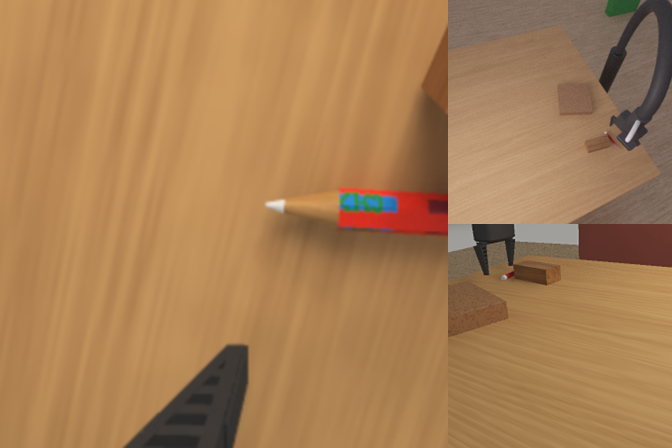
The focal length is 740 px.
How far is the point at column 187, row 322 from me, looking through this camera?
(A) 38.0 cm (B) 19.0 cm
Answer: (B)
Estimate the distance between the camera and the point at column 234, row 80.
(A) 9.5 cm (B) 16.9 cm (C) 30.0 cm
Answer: (B)
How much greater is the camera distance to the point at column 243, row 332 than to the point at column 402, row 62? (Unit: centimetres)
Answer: 2.7 cm
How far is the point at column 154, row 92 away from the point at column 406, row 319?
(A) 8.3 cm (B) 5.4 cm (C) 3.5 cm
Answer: (A)
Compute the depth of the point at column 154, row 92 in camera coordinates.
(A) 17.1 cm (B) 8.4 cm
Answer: (A)
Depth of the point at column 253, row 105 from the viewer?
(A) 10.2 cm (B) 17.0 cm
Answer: (B)
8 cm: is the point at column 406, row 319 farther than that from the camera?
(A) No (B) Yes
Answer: (B)
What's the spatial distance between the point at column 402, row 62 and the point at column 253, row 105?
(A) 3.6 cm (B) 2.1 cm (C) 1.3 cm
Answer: (A)
